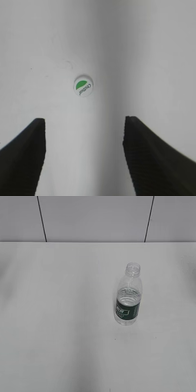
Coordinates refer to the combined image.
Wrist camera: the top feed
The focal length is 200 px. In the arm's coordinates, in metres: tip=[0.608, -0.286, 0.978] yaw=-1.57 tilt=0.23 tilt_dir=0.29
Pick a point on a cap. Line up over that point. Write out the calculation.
Cap: at (83, 86)
Spot straight below the gripper: (90, 83)
Gap right in the picture ≈ -0.012 m
Gap up in the picture ≈ -0.005 m
Picture right, in the arm's axes = (cos(yaw), sin(yaw)) = (cos(-1.57), sin(-1.57)) = (0.001, -1.000)
Picture up, in the arm's axes = (-sin(yaw), cos(yaw)) = (1.000, 0.001)
Move = gap right · picture right + gap up · picture up = -0.012 · (0.001, -1.000) + (-0.005) · (1.000, 0.001) = (-0.005, 0.012) m
New position = tip + move = (0.608, -0.286) + (-0.005, 0.012) = (0.603, -0.274) m
Distance to move = √((-0.005)² + 0.012²) = 0.013 m
Lined up before the move (within 0.02 m)? 0.013 < 0.02, so yes
